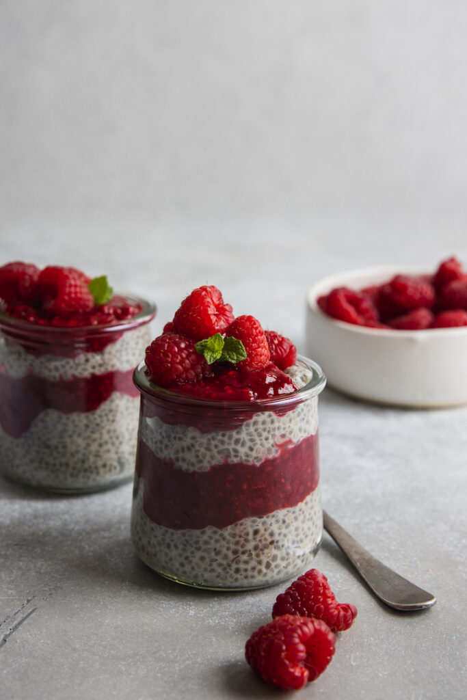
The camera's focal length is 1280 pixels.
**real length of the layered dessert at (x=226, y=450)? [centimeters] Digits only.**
10.1

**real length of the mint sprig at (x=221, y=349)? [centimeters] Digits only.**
1.7

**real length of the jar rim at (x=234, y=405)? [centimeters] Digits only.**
6.0

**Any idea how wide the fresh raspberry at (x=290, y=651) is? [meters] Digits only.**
0.023

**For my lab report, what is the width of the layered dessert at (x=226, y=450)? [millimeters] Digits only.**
60

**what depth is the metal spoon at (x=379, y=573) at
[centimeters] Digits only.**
45.2

